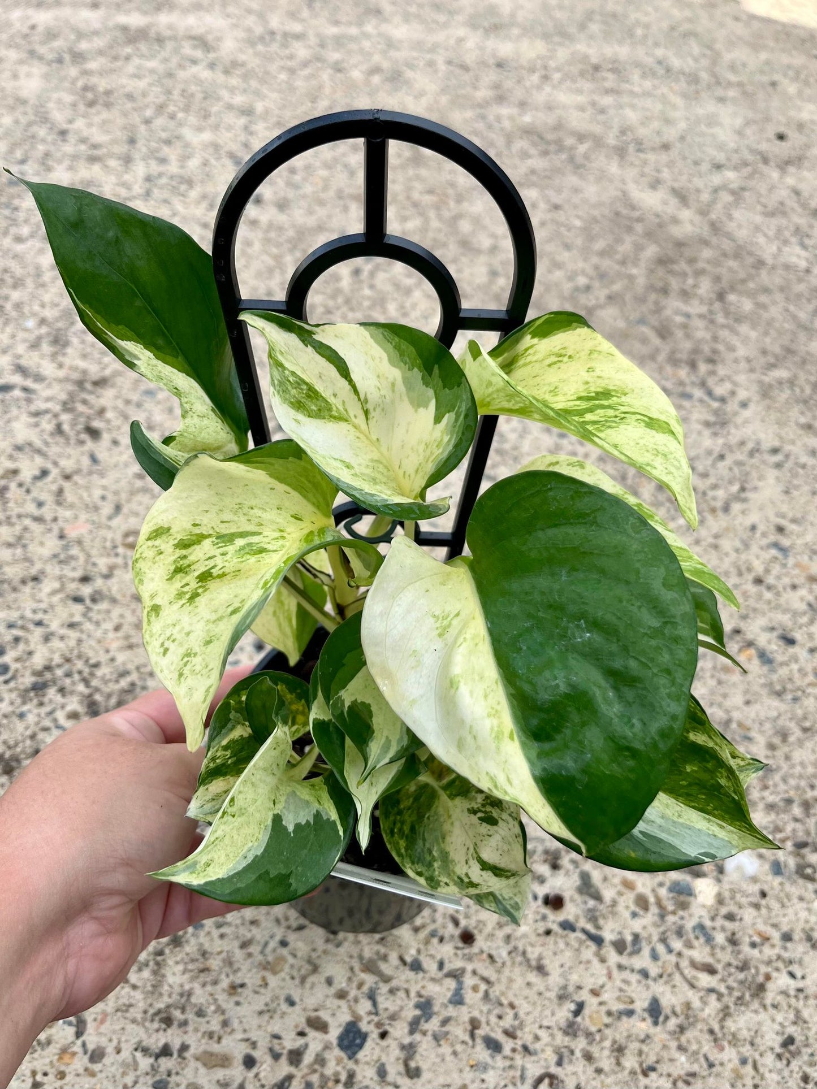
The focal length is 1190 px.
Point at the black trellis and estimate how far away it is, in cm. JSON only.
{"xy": [376, 247], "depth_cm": 42.7}
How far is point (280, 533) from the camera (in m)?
0.42
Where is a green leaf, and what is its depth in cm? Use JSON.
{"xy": [543, 655], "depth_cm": 36.4}
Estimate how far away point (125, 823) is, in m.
0.50
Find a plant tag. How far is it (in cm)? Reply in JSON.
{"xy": [393, 884], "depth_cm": 48.2}
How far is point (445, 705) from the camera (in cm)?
36.4
